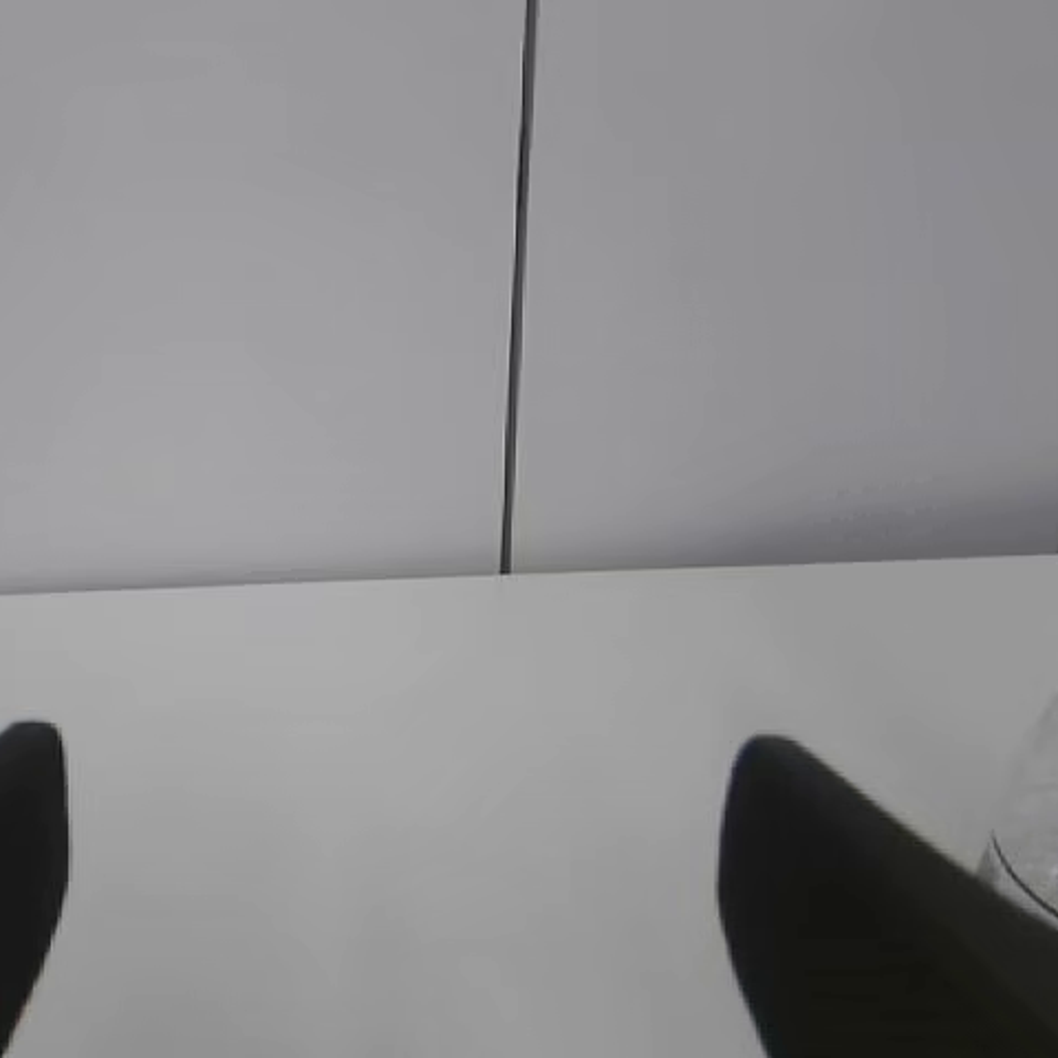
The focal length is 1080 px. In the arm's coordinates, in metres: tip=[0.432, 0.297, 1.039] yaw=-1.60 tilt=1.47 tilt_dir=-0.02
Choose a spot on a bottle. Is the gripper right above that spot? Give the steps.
Bottle: pixel (1052, 827)
Going straight down, the gripper lands: below the image
Offset right in the image ≈ 0.174 m
Offset up in the image ≈ 0.137 m
Image right, in the arm's axes = (cos(yaw), sin(yaw)) = (cos(-1.60), sin(-1.60)) = (-0.029, -1.000)
Image up, in the arm's axes = (-sin(yaw), cos(yaw)) = (1.000, -0.029)
Move = offset right × image right + offset up × image up = 0.174 × (-0.029, -1.000) + 0.137 × (1.000, -0.029) = (0.132, -0.178) m
Goal = tip + move = (0.432, 0.297) + (0.132, -0.178) = (0.564, 0.119) m
Length of the move = √(0.132² + (-0.178)²) = 0.222 m
Lined up (within 0.02 m)? 0.222 ≥ 0.02, so no
